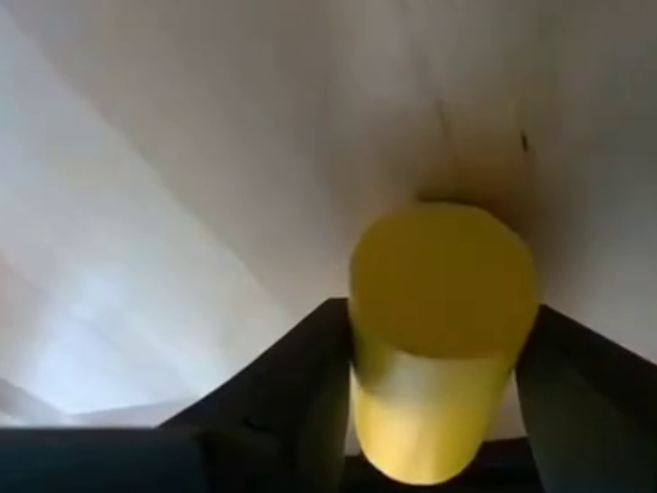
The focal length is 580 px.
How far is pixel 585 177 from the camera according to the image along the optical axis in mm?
94

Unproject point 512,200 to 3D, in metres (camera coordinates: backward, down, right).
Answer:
(-0.100, -0.008, 0.032)

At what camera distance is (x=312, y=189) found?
101 millimetres

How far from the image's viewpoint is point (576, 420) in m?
0.076

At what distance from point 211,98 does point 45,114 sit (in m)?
0.027

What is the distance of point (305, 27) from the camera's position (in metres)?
0.078

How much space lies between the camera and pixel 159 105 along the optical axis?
0.296 ft

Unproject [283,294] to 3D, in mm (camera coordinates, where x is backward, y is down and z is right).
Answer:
(-126, 10, -9)

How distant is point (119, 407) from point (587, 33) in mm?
160

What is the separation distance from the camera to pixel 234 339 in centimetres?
14.2

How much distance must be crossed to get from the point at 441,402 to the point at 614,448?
3.0cm

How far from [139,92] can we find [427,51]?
43 millimetres

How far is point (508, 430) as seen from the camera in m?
0.174

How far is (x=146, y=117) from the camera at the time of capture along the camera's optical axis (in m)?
0.092

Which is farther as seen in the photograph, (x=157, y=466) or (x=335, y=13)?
(x=335, y=13)

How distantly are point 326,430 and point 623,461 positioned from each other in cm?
3.7

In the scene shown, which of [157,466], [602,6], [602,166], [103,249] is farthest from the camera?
[103,249]

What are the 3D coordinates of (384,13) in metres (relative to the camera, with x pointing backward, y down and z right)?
(-0.075, -0.031, 0.007)

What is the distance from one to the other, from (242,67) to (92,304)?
0.076 metres

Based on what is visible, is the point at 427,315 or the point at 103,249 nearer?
the point at 427,315

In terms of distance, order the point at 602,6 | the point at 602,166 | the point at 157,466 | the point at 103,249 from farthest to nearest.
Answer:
the point at 103,249 → the point at 602,166 → the point at 602,6 → the point at 157,466

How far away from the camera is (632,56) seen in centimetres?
7.7

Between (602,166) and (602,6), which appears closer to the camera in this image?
(602,6)
